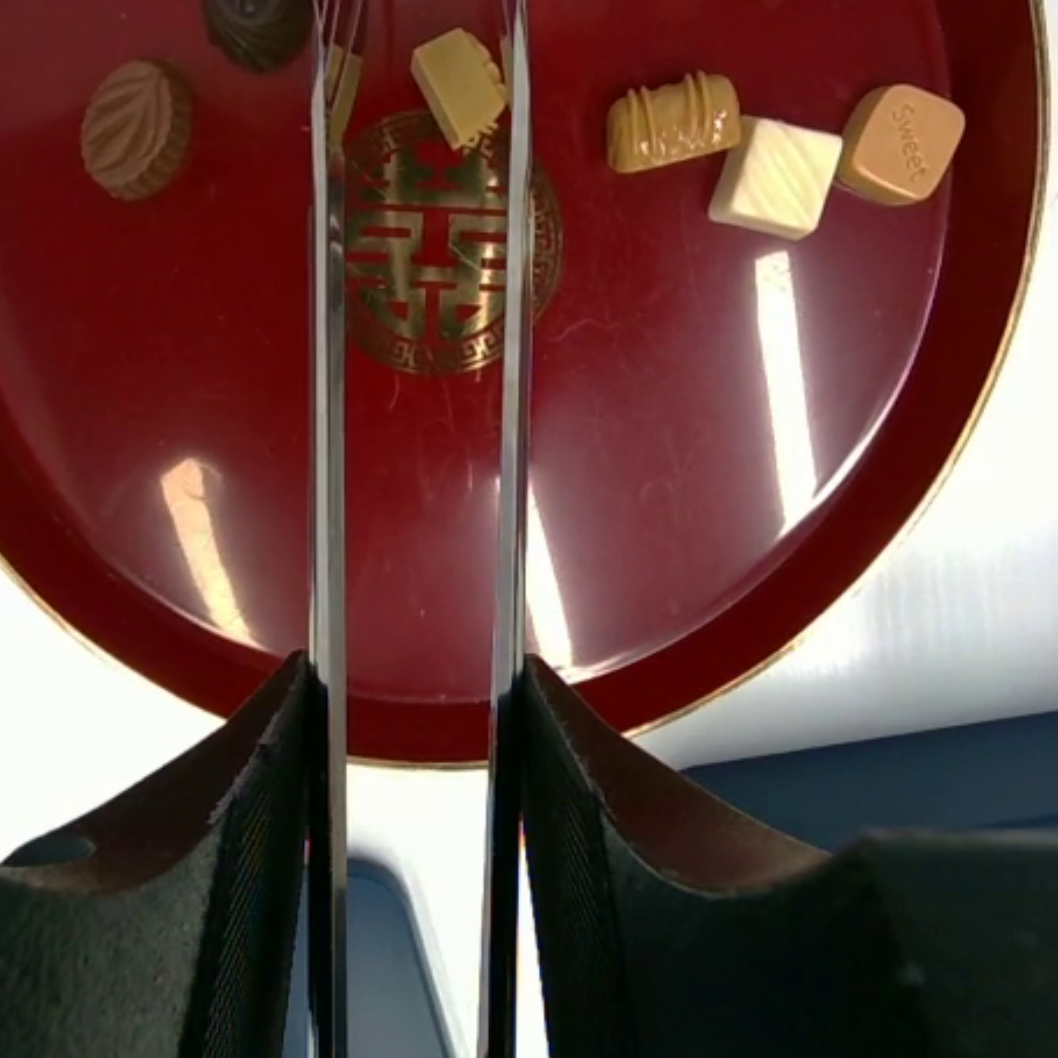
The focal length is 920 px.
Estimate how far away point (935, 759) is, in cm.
28.2
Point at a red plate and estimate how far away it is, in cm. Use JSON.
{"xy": [754, 401], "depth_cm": 26.1}
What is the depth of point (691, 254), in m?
0.25
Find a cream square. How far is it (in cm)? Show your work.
Location: (782, 168)
Edge pixels: (727, 166), (829, 191)
Size in the image = sqrt((829 - 727)^2 + (191 - 166)^2) = 105 px
Physical size: about 2.6 cm
Depth = focal length * physical size / size in the image = 920 * 2.6 / 105 = 22.8 cm
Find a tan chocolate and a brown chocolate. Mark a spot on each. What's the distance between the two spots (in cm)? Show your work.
Tan chocolate: at (905, 129), depth: about 22.7 cm
Brown chocolate: at (259, 33), depth: about 22.4 cm
Difference across the image: about 16.3 cm
Depth difference = 22.7 - 22.4 = 0.3 cm
Straight-line distance = sqrt(difference across the image^2 + depth difference^2) = sqrt(16.3^2 + 0.3^2) = 16.3 cm
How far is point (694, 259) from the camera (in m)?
0.25
